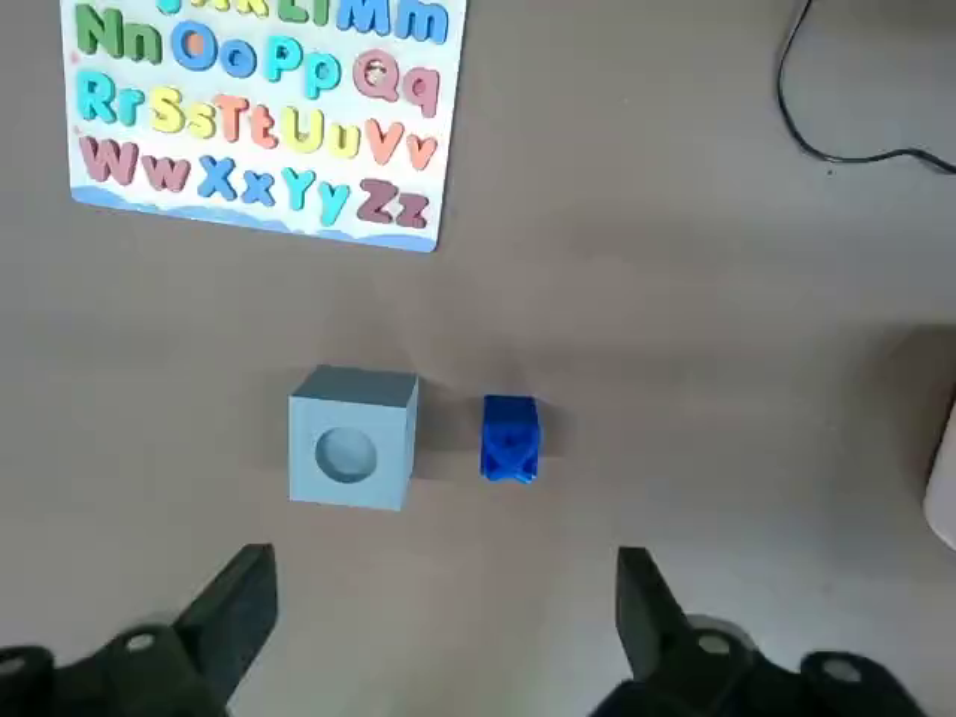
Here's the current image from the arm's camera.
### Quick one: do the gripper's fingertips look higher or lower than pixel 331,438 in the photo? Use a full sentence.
In the photo, the gripper's fingertips appear lower than pixel 331,438.

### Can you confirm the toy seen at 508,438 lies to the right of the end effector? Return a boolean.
true

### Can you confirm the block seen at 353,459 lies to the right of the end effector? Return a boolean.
false

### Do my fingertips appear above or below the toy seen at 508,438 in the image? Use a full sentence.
In the image, the fingertips are below the toy seen at 508,438.

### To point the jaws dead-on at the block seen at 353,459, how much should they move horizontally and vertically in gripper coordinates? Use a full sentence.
The sideways and vertical offset from the gripper's axis to the block seen at 353,459 is 100 mm to the left and 63 mm down.

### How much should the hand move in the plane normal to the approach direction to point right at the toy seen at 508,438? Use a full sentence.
To center the toy seen at 508,438 on the tool axis, the gripper moves 25 mm to the right and 43 mm down.

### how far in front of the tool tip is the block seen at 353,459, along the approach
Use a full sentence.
Moving straight along its axis, the tool tip reaches the level of the block seen at 353,459 after 305 mm.

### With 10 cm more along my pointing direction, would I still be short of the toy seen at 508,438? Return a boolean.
true

